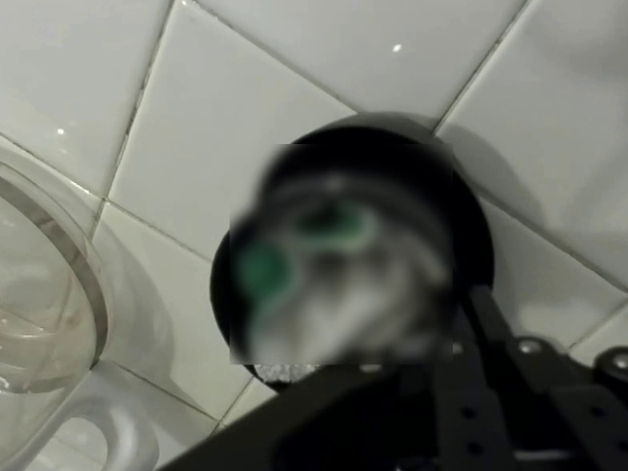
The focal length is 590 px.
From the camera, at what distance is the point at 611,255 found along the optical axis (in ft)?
0.765

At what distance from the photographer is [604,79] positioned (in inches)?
7.92

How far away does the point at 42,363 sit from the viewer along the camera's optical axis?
0.346 m

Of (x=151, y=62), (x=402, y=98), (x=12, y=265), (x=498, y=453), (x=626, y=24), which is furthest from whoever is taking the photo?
(x=12, y=265)

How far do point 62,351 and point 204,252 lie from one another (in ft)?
0.356

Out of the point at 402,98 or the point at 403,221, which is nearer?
the point at 403,221

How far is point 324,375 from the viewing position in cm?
11.5

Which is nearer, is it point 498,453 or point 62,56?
point 498,453

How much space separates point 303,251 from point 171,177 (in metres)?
0.135

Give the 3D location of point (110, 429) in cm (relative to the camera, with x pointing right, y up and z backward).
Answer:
(-10.7, -10.3, -31.7)

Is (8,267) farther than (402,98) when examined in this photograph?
Yes

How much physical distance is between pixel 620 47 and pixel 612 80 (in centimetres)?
1.1

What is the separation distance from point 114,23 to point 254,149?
0.245ft

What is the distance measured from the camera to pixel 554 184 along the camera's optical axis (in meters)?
0.226

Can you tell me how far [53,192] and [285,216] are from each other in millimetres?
189

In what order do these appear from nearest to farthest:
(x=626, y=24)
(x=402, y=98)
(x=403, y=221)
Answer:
(x=403, y=221)
(x=626, y=24)
(x=402, y=98)

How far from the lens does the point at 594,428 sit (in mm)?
90

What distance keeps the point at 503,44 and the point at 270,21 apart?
8.7 cm

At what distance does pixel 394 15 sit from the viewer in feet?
0.697

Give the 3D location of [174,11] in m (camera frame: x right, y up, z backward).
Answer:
(-0.054, 0.088, -0.238)

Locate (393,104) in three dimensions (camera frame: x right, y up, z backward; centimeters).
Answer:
(3.1, 5.1, -23.0)

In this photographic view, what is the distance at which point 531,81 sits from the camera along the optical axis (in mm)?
209

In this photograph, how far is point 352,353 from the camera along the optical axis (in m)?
0.120
